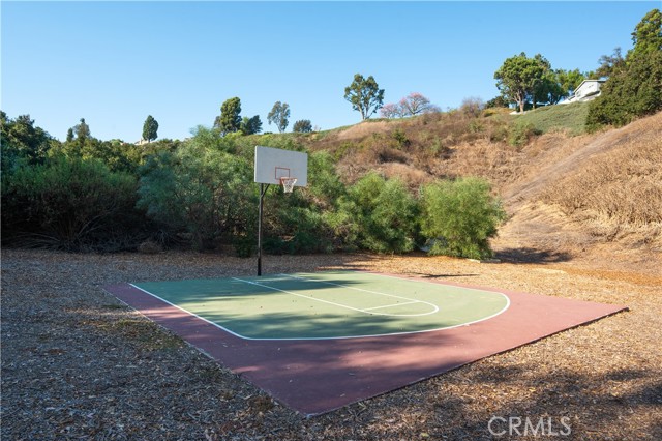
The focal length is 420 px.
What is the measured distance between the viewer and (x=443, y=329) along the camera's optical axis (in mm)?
5578

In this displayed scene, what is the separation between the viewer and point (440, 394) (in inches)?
136

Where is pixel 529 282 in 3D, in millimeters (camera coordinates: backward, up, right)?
(-10289, -1521, 4895)

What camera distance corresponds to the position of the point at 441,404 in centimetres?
328

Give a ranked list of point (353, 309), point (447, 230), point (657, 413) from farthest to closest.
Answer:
point (447, 230) → point (353, 309) → point (657, 413)

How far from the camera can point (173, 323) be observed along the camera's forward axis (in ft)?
18.2

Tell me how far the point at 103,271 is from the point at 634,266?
15.4 meters

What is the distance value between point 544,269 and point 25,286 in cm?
1327

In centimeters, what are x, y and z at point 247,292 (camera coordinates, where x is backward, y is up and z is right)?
(-798, -138, -160)

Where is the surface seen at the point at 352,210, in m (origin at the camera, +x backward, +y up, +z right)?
(-15.16, 0.36, 0.77)

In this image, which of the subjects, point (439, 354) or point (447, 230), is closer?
point (439, 354)

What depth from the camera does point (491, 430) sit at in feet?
9.50

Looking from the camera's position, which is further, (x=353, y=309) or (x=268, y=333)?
(x=353, y=309)

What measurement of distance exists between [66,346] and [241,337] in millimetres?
1808

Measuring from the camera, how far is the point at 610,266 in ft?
45.0

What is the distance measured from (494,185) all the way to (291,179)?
2160 cm

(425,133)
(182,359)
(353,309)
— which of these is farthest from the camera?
(425,133)

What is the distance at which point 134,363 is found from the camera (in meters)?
3.96

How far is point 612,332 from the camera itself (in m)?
5.68

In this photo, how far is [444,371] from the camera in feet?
13.0

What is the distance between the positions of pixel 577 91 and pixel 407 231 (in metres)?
54.6

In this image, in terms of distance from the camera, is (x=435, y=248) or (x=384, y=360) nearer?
(x=384, y=360)

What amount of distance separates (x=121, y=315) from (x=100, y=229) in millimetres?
8997
